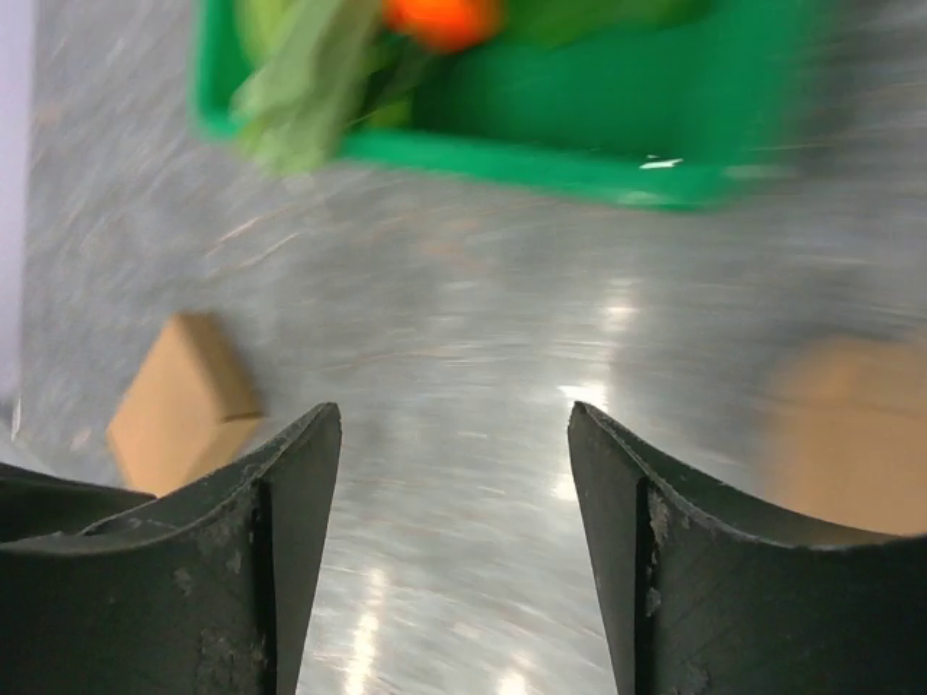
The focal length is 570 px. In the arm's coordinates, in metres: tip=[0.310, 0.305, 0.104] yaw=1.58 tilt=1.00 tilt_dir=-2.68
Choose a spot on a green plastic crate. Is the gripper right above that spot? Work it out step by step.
Green plastic crate: at (623, 116)
Going straight down, the gripper lands at: (586, 388)
Offset right in the picture ≈ 0.018 m
Offset up in the picture ≈ 0.103 m
Picture right, in the arm's axes = (cos(yaw), sin(yaw)) = (cos(1.58), sin(1.58)) = (-0.009, 1.000)
Picture up, in the arm's axes = (-sin(yaw), cos(yaw)) = (-1.000, -0.009)
Move = offset right * picture right + offset up * picture up = 0.018 * (-0.009, 1.000) + 0.103 * (-1.000, -0.009) = (-0.103, 0.017) m
Target = tip + move = (0.310, 0.305) + (-0.103, 0.017) = (0.207, 0.322) m
Distance to move = sqrt((-0.103)^2 + 0.017^2) = 0.104 m
Lined up (within 0.02 m)? 0.104 >= 0.02, so no
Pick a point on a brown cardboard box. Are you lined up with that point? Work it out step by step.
Brown cardboard box: at (189, 413)
Going straight down, the gripper lands at: (586, 388)
Offset right in the picture ≈ -0.241 m
Offset up in the picture ≈ -0.025 m
Picture right, in the arm's axes = (cos(yaw), sin(yaw)) = (cos(1.58), sin(1.58)) = (-0.009, 1.000)
Picture up, in the arm's axes = (-sin(yaw), cos(yaw)) = (-1.000, -0.009)
Move = offset right * picture right + offset up * picture up = -0.241 * (-0.009, 1.000) + (-0.025) * (-1.000, -0.009) = (0.027, -0.241) m
Target = tip + move = (0.310, 0.305) + (0.027, -0.241) = (0.337, 0.064) m
Distance to move = sqrt(0.027^2 + (-0.241)^2) = 0.243 m
Lined up (within 0.02 m)? 0.243 >= 0.02, so no
